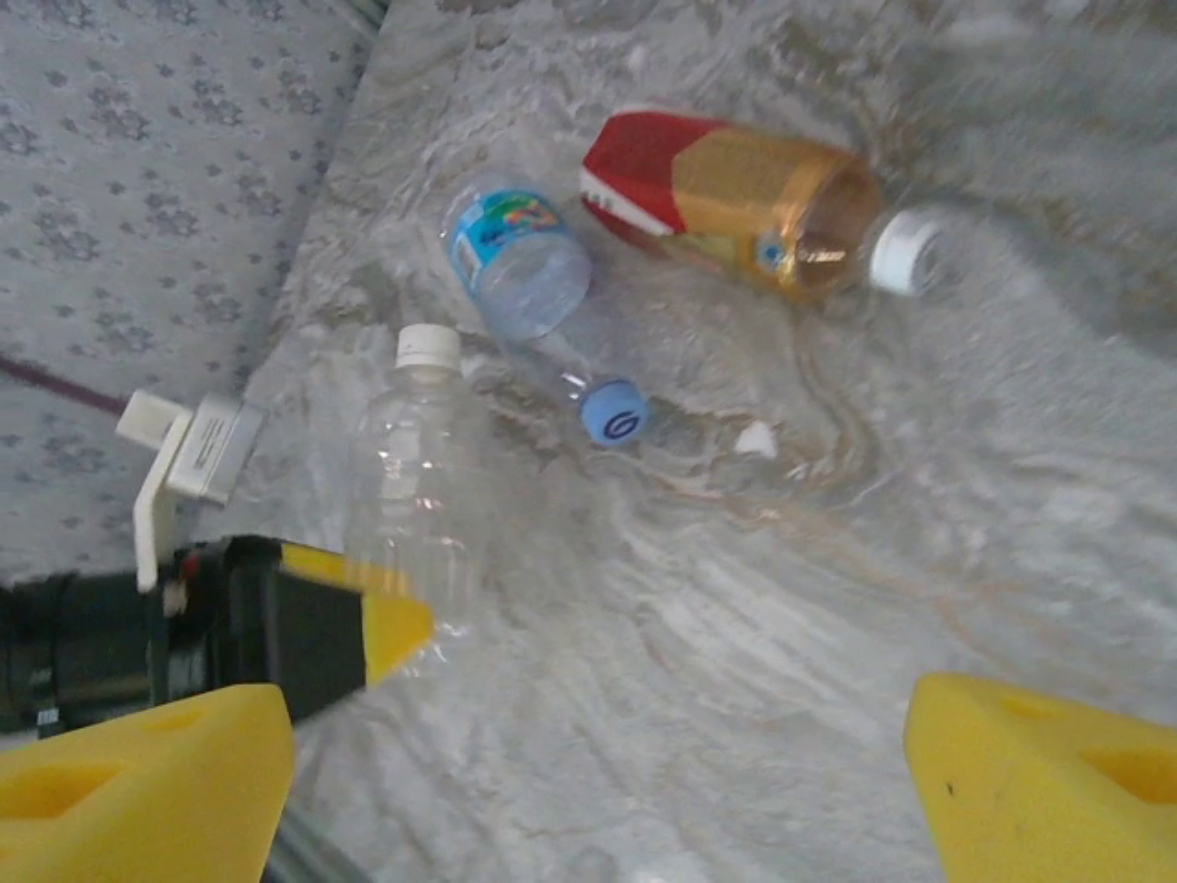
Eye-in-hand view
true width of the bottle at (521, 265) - 65 mm
